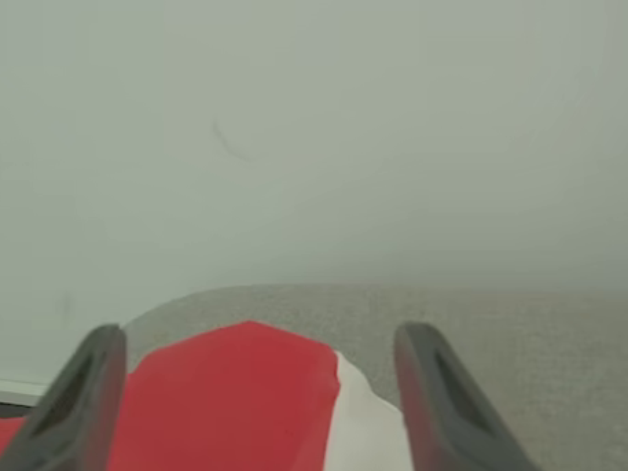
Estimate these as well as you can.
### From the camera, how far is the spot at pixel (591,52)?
around 42.4 centimeters

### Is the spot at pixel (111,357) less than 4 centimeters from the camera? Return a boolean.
false

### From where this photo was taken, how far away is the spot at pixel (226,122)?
around 49.5 centimeters

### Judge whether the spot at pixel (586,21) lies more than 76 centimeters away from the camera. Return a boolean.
false

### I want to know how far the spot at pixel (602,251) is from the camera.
around 48.3 centimeters

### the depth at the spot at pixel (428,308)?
around 36.1 centimeters

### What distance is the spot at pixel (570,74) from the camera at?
around 43.2 centimeters

